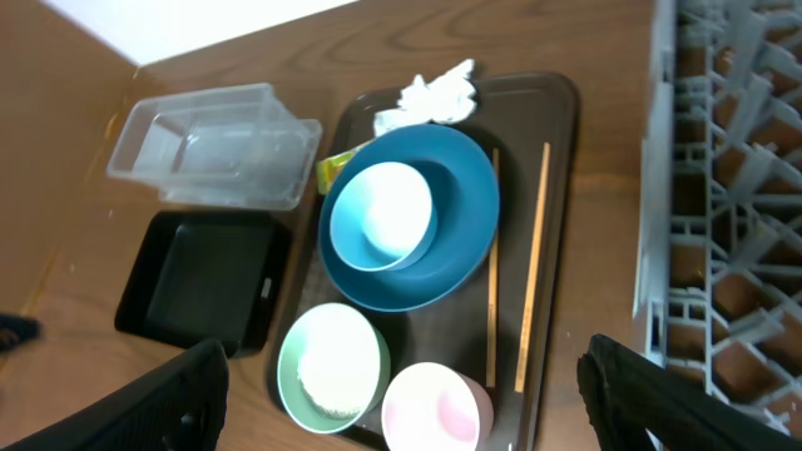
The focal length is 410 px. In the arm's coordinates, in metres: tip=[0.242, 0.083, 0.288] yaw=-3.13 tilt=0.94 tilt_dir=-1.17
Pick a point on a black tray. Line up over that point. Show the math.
Black tray: pixel (524, 117)
Spot straight below the gripper: (562, 395)
Error right in the picture ≈ 0.002 m
Error up in the picture ≈ 0.278 m
Picture right, in the arm's axes = (cos(yaw), sin(yaw)) = (cos(-3.13), sin(-3.13)) = (-1.000, -0.012)
Picture up, in the arm's axes = (-sin(yaw), cos(yaw)) = (0.012, -1.000)
Move = error right × picture right + error up × picture up = 0.002 × (-1.000, -0.012) + 0.278 × (0.012, -1.000) = (0.001, -0.278) m
Goal = tip + move = (0.242, 0.083) + (0.001, -0.278) = (0.243, -0.195) m
Length of the move = √(0.001² + (-0.278)²) = 0.278 m
Already lined up (within 0.02 m)? 0.278 ≥ 0.02, so no
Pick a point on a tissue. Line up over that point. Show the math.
Tissue: pixel (439, 102)
Spot straight below the gripper: (562, 395)
Error right in the picture ≈ -0.084 m
Error up in the picture ≈ 0.312 m
Picture right, in the arm's axes = (cos(yaw), sin(yaw)) = (cos(-3.13), sin(-3.13)) = (-1.000, -0.012)
Picture up, in the arm's axes = (-sin(yaw), cos(yaw)) = (0.012, -1.000)
Move = error right × picture right + error up × picture up = -0.084 × (-1.000, -0.012) + 0.312 × (0.012, -1.000) = (0.088, -0.311) m
Goal = tip + move = (0.242, 0.083) + (0.088, -0.311) = (0.330, -0.228) m
Length of the move = √(0.088² + (-0.311)²) = 0.323 m
Already lined up (within 0.02 m)? 0.323 ≥ 0.02, so no
